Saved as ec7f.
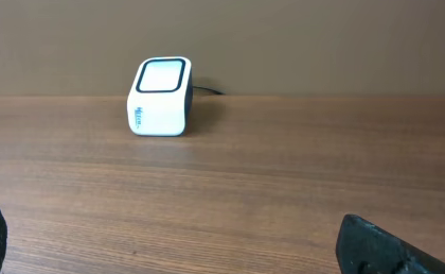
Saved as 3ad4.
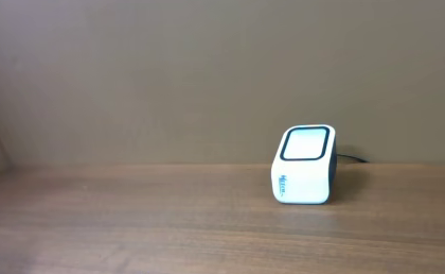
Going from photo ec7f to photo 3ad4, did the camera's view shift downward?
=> No.
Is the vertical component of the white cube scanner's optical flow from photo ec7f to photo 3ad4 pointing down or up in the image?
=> Down.
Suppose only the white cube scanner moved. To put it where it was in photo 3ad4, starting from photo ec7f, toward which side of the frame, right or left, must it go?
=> Right.
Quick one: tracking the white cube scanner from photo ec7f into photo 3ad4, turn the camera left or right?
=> Right.
